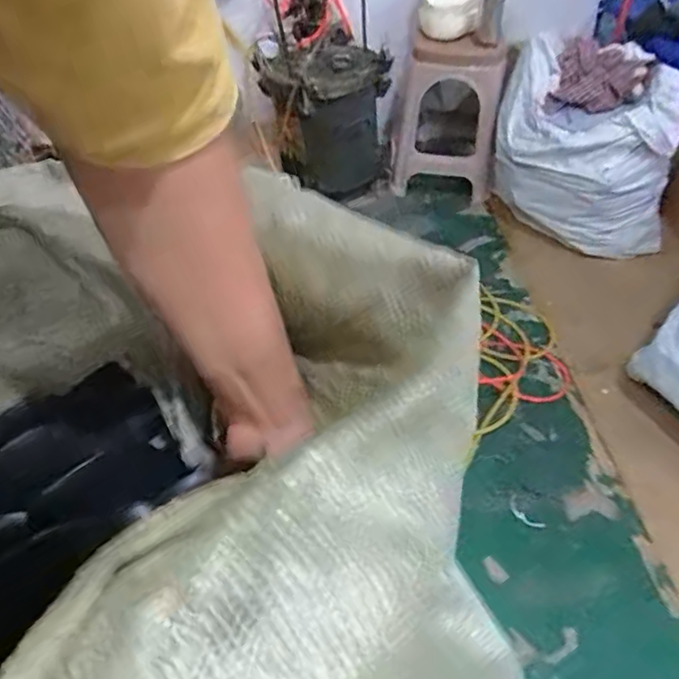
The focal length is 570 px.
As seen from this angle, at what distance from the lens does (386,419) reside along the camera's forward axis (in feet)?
0.828

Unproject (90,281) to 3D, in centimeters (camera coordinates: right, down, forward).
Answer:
(-19.2, -4.4, 44.4)

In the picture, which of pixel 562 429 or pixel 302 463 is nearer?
pixel 302 463

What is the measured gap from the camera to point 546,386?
1353 millimetres

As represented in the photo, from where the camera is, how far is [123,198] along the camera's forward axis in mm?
321

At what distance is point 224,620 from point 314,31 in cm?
165.2

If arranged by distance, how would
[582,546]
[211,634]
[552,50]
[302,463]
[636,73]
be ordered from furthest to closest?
[552,50] → [636,73] → [582,546] → [302,463] → [211,634]

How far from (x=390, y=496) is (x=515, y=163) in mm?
1547

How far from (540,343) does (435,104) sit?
835 millimetres

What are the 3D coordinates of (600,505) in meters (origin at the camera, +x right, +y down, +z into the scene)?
(0.522, 0.331, 1.125)

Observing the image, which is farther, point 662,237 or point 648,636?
point 662,237

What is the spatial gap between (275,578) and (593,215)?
1.637m

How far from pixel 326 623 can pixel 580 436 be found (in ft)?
3.874

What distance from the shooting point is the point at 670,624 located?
960 millimetres

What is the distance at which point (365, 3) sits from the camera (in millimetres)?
1616

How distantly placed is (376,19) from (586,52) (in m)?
0.567

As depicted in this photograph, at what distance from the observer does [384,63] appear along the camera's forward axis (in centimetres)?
160.7

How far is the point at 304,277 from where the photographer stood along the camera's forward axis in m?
0.376

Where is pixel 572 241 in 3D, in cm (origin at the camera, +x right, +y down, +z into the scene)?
(68.1, -28.7, 167.1)

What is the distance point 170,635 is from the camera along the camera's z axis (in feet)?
0.617

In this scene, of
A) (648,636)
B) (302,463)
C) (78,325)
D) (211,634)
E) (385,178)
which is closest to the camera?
(211,634)

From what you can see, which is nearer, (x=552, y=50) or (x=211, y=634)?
(x=211, y=634)

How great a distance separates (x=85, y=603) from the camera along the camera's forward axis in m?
0.194
